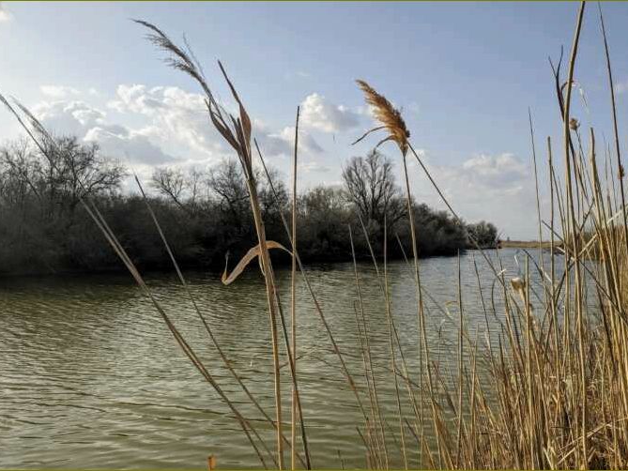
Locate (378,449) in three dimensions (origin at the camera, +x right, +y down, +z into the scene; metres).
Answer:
(0.27, 0.90, 2.05)

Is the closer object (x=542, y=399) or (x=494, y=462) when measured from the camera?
(x=542, y=399)

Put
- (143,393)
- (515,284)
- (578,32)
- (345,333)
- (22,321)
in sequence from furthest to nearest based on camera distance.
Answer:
(22,321)
(345,333)
(143,393)
(515,284)
(578,32)

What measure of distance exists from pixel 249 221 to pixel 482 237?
34.5 m

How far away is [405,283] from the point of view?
23.2 m

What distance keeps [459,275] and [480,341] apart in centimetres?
571

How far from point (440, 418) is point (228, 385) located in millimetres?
6419

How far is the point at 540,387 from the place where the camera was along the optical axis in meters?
1.93

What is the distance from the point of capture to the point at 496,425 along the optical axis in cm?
258

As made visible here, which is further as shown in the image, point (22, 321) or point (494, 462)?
point (22, 321)

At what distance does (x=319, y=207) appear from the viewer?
43.7 m

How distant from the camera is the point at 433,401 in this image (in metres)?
1.89

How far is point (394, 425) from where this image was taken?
609 centimetres

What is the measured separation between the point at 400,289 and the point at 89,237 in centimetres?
1936

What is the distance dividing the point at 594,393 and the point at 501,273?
111 centimetres

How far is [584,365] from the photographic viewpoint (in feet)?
5.74

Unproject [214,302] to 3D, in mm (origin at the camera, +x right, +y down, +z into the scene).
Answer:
(-3588, 2419, 17514)

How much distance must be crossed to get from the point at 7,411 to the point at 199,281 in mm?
17334

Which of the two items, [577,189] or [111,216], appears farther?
[111,216]

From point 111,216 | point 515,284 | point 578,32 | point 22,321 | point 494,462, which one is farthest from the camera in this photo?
point 111,216

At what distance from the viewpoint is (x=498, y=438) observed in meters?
2.36

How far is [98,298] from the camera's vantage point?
18.9 m

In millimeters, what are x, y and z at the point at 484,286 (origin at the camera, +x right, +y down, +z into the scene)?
(6597, 1975, 18725)
